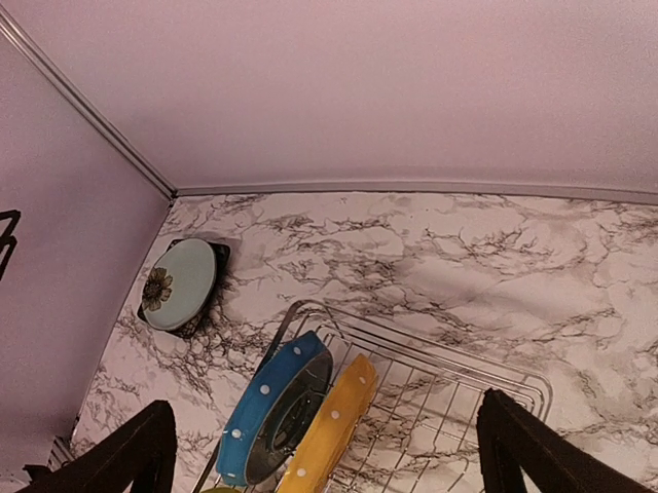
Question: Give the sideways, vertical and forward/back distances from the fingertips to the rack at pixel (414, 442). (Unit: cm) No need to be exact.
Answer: 11 right; 30 down; 17 forward

